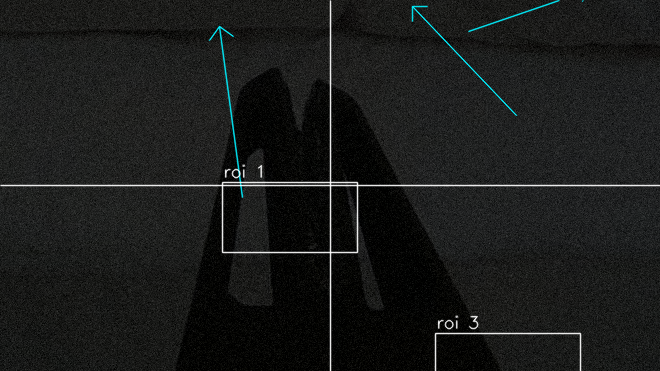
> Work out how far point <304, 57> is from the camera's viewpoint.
Approximately 428 millimeters.
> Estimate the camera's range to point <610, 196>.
Roughly 387 millimeters.
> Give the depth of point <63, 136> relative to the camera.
Roughly 374 millimeters.
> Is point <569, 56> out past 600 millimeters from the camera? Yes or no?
no
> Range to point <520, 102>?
I'd estimate 412 millimeters.
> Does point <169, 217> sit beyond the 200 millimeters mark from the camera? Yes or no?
yes
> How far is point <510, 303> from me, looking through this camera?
Looks like 392 millimeters.
